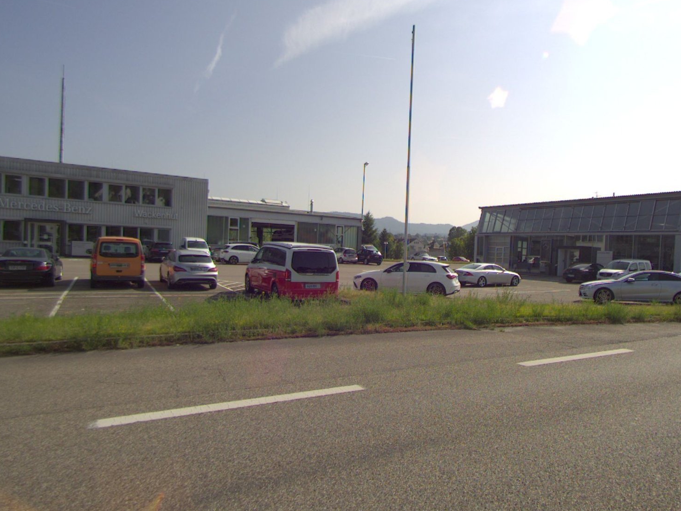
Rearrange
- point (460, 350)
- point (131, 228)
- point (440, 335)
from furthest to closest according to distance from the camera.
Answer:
point (131, 228), point (440, 335), point (460, 350)

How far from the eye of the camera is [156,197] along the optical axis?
40923 millimetres

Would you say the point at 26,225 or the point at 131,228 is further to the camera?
the point at 131,228

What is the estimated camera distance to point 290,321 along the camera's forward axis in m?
9.95

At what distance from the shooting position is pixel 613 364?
704 centimetres

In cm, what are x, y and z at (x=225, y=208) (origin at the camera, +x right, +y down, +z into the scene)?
(-1107, -436, 4502)

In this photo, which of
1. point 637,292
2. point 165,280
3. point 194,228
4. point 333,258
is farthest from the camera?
point 194,228

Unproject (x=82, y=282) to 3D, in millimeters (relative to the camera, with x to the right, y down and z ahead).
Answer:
(-9741, 985, 17893)

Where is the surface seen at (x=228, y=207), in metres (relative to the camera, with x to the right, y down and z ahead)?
(-10.82, -4.50, 45.14)

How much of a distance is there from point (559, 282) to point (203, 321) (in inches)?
1011

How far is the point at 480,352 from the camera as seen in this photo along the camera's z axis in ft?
26.1

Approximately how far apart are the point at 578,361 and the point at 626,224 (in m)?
34.3

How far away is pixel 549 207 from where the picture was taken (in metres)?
42.1

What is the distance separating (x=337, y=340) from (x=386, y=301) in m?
4.54

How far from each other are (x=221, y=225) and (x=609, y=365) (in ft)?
135

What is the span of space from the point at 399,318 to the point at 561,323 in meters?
4.52

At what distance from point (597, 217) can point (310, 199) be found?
28042 millimetres

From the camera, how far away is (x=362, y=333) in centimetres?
993

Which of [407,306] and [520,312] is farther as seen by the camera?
[520,312]

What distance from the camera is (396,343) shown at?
8731 millimetres

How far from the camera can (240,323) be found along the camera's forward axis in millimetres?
9416

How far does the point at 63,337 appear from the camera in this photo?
8071mm

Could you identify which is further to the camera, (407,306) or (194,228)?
(194,228)
